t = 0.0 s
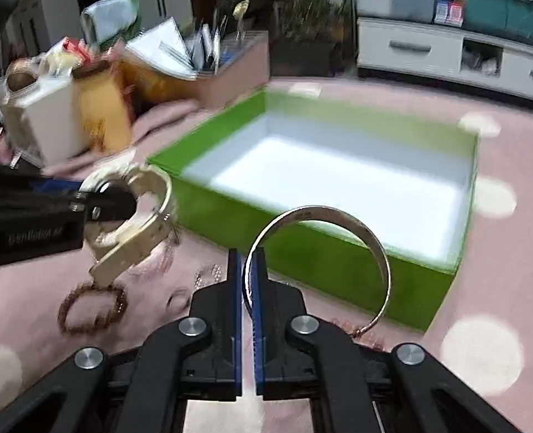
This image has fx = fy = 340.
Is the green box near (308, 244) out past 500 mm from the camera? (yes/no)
No.
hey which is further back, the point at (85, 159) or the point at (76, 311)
point at (85, 159)
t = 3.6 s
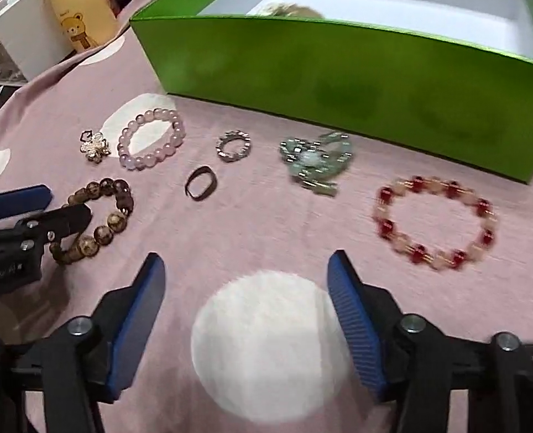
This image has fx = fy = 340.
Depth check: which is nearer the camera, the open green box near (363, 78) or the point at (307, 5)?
open green box near (363, 78)
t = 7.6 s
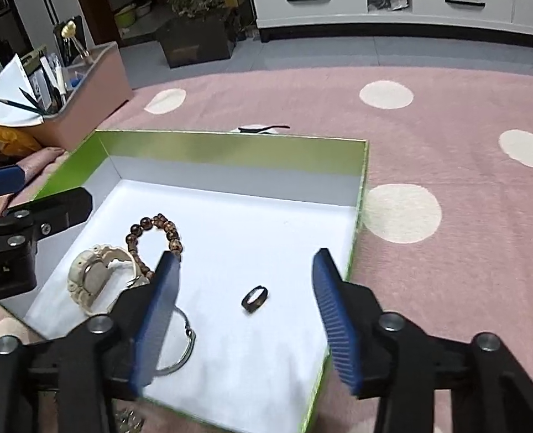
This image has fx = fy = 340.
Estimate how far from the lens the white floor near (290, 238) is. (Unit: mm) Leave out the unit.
284
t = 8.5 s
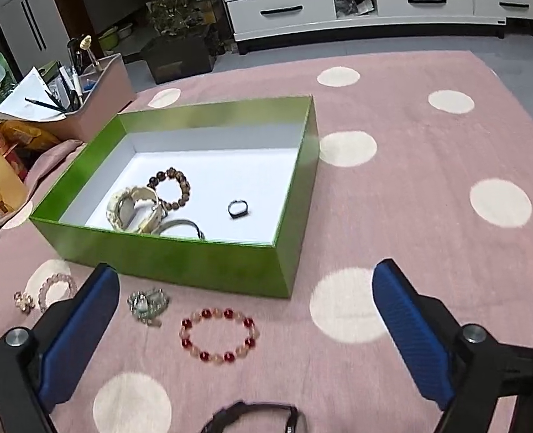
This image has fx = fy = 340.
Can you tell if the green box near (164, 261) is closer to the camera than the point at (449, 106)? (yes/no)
Yes.
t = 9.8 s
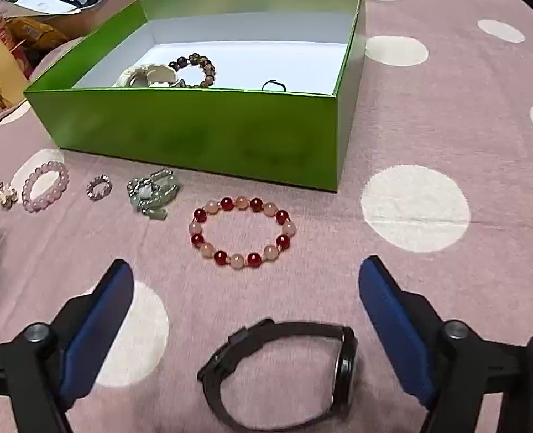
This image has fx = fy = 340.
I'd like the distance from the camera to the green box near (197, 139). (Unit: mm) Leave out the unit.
214
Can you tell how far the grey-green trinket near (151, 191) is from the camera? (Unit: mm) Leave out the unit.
228
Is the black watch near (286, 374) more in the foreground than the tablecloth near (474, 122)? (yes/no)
Yes.
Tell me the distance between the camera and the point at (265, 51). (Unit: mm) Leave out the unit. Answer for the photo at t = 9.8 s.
337
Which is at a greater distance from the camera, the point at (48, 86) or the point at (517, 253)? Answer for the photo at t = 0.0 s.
point at (48, 86)
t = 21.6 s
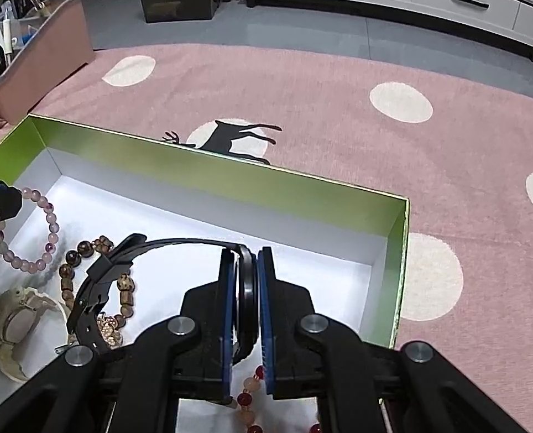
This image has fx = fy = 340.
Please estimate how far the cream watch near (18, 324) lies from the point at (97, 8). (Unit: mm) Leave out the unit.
2314
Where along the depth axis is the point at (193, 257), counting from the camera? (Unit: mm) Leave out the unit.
228
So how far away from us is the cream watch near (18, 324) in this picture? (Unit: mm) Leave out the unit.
169
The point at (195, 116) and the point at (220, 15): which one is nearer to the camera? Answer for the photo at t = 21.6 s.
point at (195, 116)
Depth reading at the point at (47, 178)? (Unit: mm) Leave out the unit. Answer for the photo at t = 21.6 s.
253
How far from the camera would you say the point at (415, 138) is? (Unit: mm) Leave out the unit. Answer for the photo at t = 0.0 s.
348
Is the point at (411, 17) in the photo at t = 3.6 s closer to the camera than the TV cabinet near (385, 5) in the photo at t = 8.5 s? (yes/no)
Yes.
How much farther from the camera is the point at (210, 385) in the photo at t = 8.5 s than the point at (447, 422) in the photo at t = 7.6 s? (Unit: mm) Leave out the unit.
73
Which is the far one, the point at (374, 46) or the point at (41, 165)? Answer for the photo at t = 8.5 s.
point at (374, 46)
